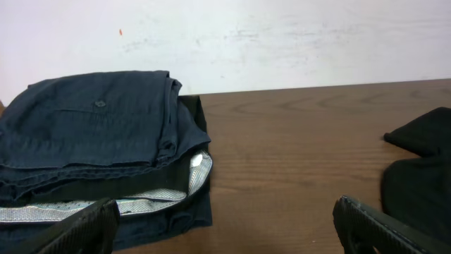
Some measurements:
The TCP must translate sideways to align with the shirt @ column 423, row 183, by 26.6 cm to the right.
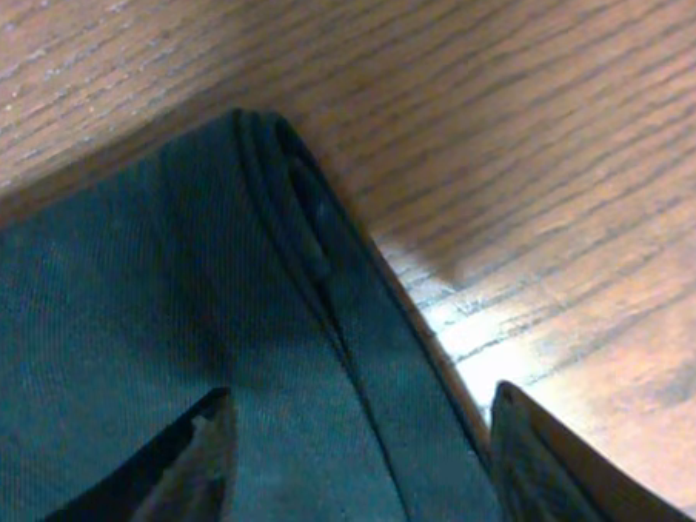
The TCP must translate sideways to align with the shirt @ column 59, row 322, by 6.7 cm to the left.
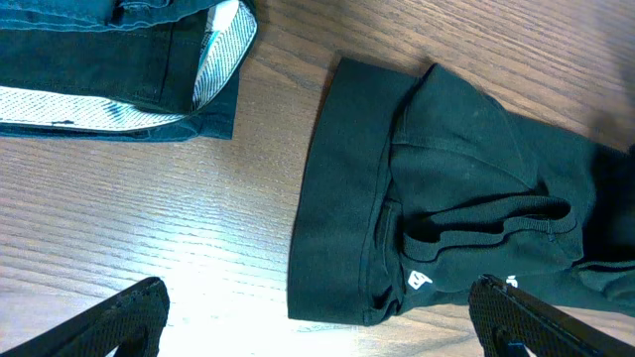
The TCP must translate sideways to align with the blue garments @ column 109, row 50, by 10.7 cm to the left.
